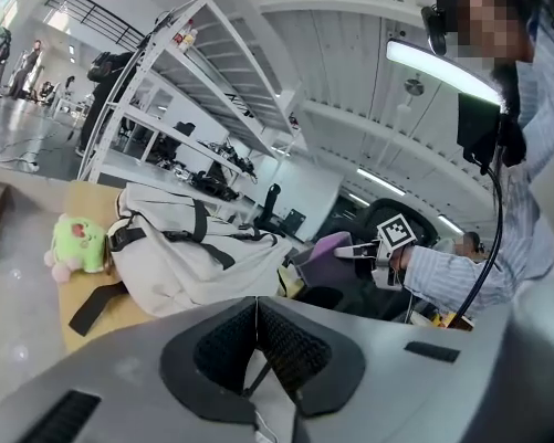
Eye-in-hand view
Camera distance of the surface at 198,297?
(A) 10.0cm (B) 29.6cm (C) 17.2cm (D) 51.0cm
(C)
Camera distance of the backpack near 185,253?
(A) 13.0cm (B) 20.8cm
(B)
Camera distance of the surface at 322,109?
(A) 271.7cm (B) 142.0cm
(A)
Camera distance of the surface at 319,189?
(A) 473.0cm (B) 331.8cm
(A)
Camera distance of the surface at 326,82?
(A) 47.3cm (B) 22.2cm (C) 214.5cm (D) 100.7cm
(C)
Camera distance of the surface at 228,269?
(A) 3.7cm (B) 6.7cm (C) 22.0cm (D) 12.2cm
(C)
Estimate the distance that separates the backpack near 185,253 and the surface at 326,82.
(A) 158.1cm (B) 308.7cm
(B)
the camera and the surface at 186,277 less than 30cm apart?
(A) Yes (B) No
(A)
